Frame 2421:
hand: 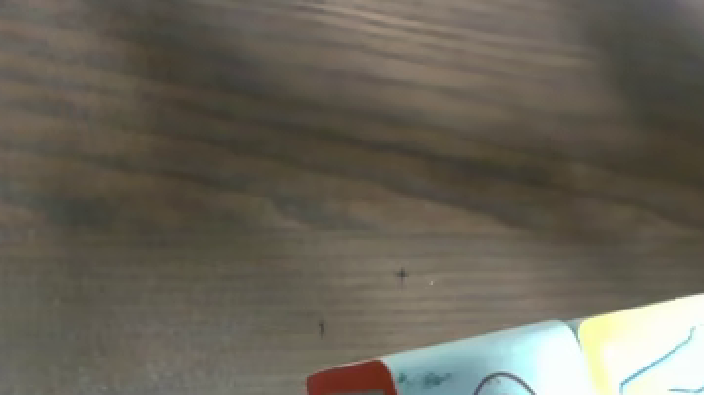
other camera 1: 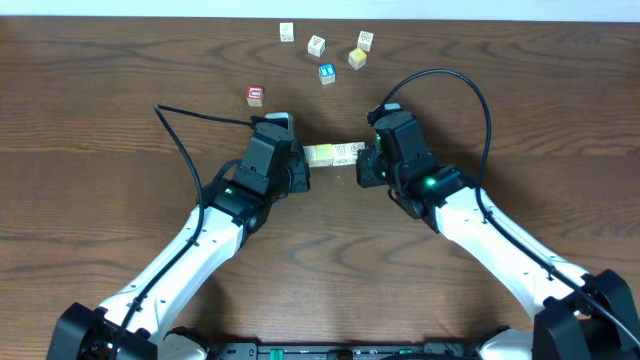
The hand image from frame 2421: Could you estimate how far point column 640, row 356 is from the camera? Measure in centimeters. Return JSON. {"answer_cm": 9.5}
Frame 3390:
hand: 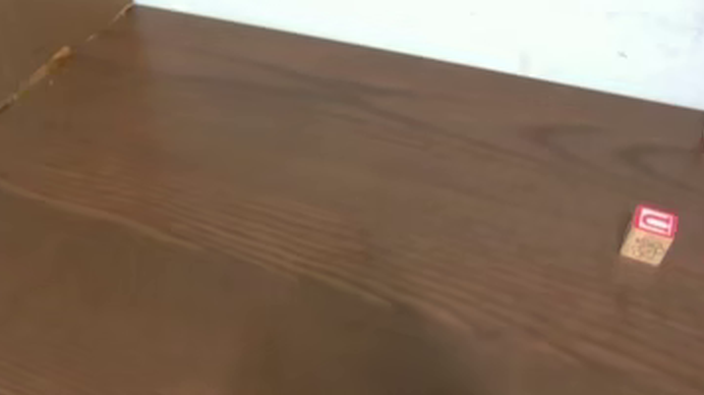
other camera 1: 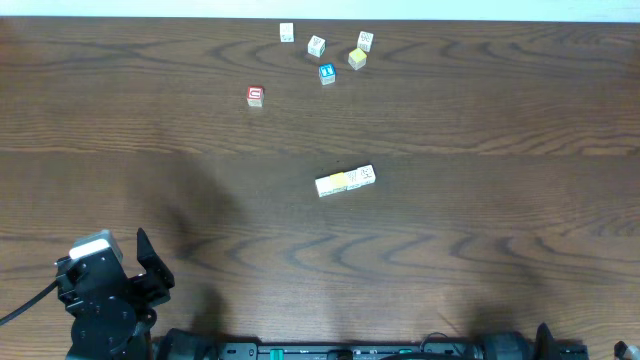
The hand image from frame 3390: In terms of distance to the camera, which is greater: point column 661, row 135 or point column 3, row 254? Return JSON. {"answer": "point column 661, row 135"}
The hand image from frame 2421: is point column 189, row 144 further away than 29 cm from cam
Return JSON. {"answer": false}
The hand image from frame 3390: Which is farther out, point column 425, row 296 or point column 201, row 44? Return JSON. {"answer": "point column 201, row 44"}
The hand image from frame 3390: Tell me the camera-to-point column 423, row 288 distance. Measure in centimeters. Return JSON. {"answer_cm": 48.4}
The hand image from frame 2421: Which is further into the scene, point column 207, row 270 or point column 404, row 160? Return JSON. {"answer": "point column 404, row 160"}
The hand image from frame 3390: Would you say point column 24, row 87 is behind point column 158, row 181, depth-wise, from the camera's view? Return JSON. {"answer": true}
